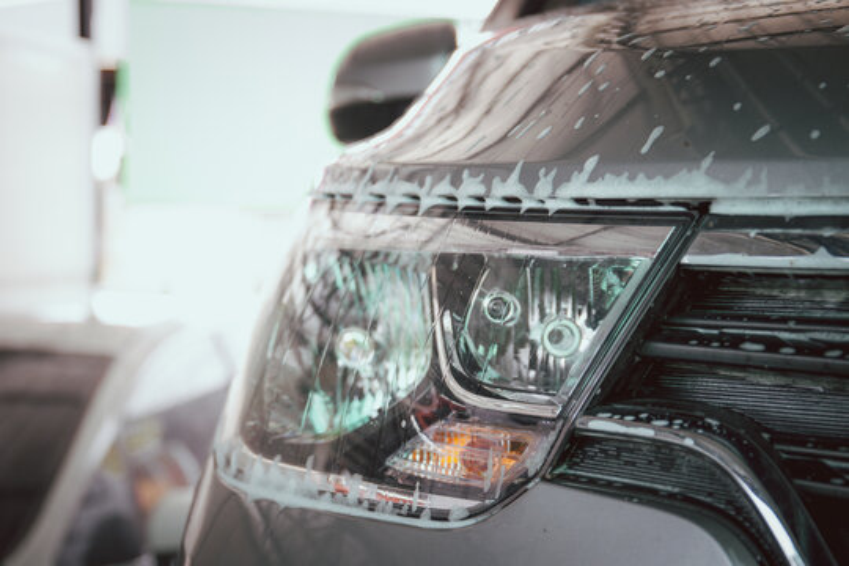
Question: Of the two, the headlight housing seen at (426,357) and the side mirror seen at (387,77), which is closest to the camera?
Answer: The headlight housing.

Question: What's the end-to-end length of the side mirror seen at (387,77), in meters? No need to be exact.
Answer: Estimated 0.24 m.

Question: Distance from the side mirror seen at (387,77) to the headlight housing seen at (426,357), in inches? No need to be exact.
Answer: 31 in or so.

